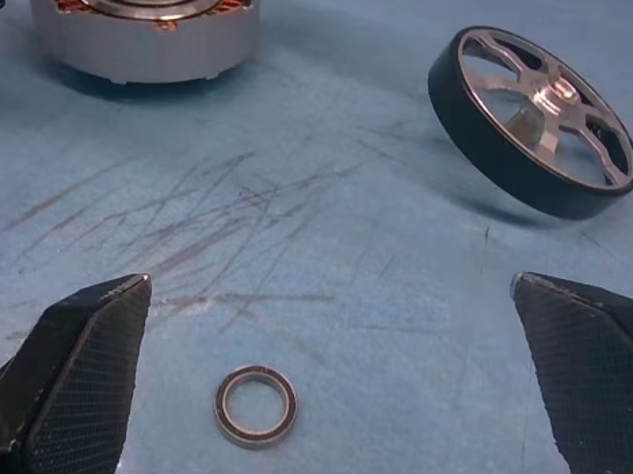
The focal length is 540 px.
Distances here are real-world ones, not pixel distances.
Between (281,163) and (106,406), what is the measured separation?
0.135 metres

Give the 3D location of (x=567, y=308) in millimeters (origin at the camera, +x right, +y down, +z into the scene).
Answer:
(40, 11, 89)

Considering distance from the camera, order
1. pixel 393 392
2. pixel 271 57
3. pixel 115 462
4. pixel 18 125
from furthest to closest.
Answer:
1. pixel 271 57
2. pixel 18 125
3. pixel 393 392
4. pixel 115 462

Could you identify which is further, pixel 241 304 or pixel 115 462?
pixel 241 304

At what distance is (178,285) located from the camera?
0.513ft

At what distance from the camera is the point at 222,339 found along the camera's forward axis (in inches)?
5.83

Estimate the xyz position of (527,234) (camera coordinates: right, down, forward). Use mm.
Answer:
(76, -1, 201)

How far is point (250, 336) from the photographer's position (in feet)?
0.494

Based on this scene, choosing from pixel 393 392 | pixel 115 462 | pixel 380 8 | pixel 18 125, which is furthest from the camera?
pixel 380 8

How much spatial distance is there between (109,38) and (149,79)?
0.020 meters

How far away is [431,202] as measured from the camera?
202 mm

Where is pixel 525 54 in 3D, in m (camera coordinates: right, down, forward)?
(0.089, -0.079, 0.236)

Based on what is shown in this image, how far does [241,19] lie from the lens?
21.0 cm

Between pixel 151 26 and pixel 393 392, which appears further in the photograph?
pixel 151 26

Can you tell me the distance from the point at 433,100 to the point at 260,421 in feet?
0.432

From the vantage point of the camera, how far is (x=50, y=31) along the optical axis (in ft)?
0.630

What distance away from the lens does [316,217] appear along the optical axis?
0.185m

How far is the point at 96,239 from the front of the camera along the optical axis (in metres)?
0.161

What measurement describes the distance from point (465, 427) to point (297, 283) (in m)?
0.061

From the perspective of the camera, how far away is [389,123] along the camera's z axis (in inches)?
9.05

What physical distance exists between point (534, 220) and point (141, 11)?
169mm

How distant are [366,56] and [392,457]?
19.3cm

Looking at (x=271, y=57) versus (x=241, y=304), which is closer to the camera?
(x=241, y=304)
